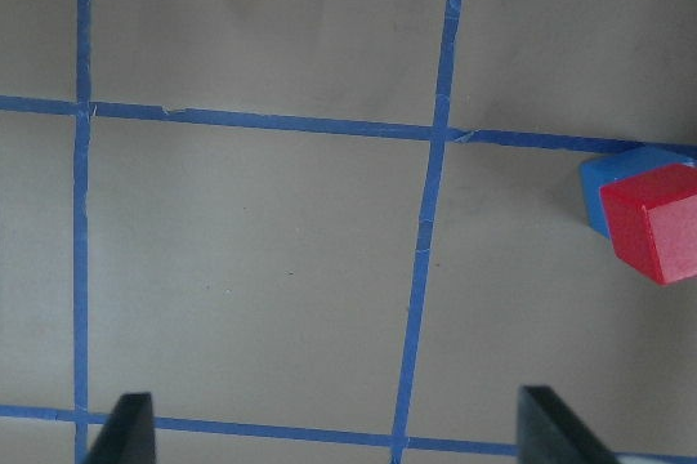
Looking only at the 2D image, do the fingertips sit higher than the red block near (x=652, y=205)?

No.

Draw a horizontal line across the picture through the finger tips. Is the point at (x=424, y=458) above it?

No.

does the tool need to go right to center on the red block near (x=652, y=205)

Yes.

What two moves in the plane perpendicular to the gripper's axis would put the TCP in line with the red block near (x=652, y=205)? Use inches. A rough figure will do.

It's 7 inches to the right and 1 inch up.

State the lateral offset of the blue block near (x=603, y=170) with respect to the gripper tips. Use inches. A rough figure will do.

Probably 8 inches to the right.

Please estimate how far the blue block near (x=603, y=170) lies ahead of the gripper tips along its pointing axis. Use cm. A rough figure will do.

The blue block near (x=603, y=170) is 24 centimeters ahead.

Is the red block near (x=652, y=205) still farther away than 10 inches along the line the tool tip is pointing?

No.

